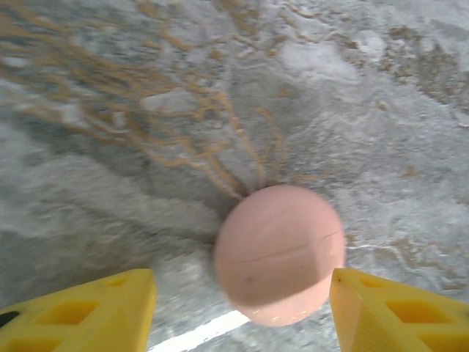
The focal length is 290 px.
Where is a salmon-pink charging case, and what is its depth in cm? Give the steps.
Location: (281, 245)
Edge pixels: (248, 316), (309, 190)
Apparent size = √((309 − 248)² + (316 − 190)²) = 140 px
Actual size ≈ 4.8 cm
Distance = focal length × actual size ÷ apparent size = 290 × 4.8 ÷ 140 = 9.9 cm
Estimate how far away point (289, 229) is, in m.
0.094
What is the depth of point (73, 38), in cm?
8.0
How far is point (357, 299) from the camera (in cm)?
6.9
